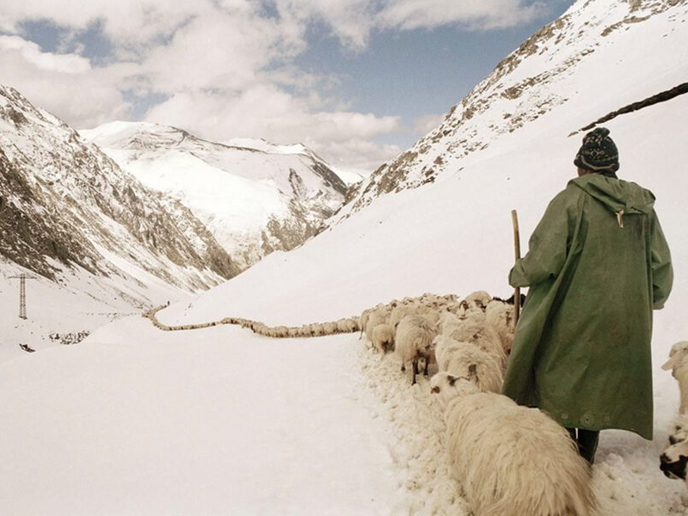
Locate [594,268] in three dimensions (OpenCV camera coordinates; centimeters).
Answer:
(175, 8, 283)

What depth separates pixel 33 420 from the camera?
549 centimetres

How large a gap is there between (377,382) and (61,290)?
63.8 metres

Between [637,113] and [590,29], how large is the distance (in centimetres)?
4015

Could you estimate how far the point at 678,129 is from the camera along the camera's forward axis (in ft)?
42.4

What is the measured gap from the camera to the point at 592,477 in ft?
9.52

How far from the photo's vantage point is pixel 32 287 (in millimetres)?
50981

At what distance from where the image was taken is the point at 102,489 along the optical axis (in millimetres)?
3635

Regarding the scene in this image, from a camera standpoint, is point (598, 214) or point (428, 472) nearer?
point (598, 214)

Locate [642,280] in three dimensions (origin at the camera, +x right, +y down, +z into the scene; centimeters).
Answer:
(206, 16, 280)

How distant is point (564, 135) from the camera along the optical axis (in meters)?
22.6

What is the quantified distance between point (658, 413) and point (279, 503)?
3.45m

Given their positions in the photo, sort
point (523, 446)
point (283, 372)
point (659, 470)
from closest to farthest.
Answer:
point (523, 446)
point (659, 470)
point (283, 372)

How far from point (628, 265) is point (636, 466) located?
1.50 m

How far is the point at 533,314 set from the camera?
3.02 m

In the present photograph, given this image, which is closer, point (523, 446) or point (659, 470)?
point (523, 446)

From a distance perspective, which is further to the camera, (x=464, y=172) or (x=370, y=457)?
(x=464, y=172)

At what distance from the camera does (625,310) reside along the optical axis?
278 centimetres

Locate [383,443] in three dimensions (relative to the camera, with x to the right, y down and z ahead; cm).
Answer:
(42, 199, 437)

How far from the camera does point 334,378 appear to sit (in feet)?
23.2

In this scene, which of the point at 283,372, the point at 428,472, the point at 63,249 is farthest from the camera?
the point at 63,249

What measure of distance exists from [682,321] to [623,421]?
131 inches

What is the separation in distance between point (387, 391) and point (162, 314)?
4108 centimetres
